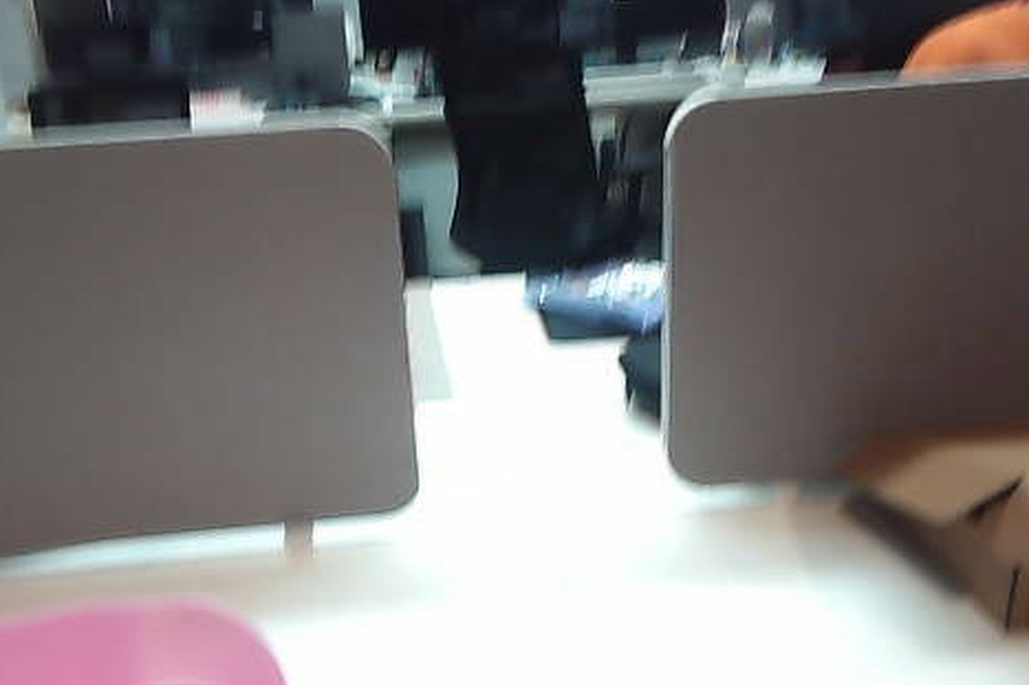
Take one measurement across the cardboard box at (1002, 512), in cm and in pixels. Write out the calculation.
Actual size ≈ 13.0 cm
Endpoints: (998, 437), (1008, 626)
Size in the image = √((1008 − 998)² + (626 − 437)²) = 189 px
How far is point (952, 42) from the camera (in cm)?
167.1
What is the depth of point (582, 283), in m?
1.36
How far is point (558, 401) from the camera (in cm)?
106.6
